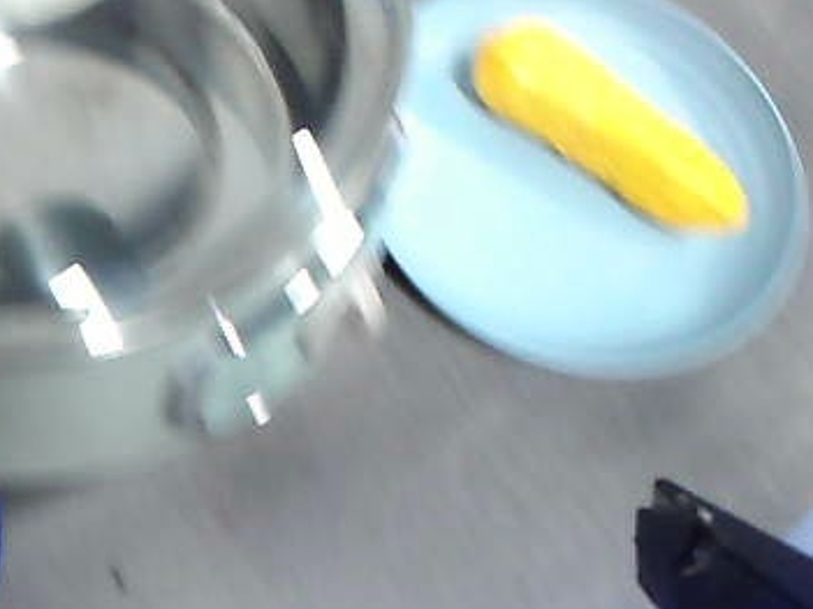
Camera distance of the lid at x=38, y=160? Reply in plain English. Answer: That's 40.8 cm.
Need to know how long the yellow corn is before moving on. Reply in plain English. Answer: Roughly 13.3 cm at its longest.
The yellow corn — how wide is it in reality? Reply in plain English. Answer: Roughly 3.8 cm.
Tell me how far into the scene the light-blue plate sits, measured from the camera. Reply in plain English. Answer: Roughly 44.7 cm.
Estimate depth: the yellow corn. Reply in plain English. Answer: Around 44.5 cm.
